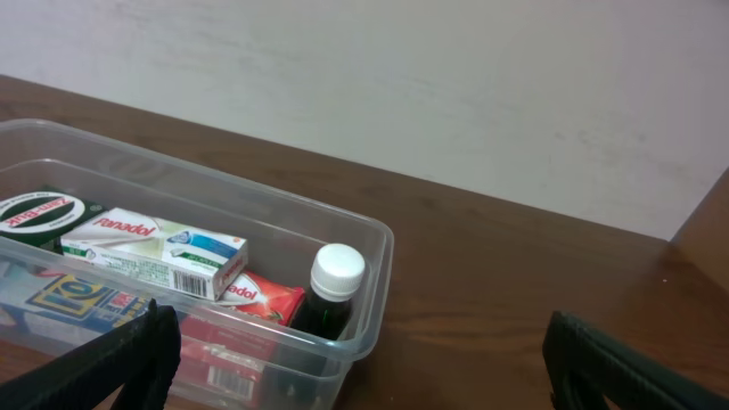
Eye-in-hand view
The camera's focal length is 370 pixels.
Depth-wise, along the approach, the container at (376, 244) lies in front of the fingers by 174 millimeters.
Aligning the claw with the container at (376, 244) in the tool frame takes 11 millimeters to the right and 75 millimeters down.
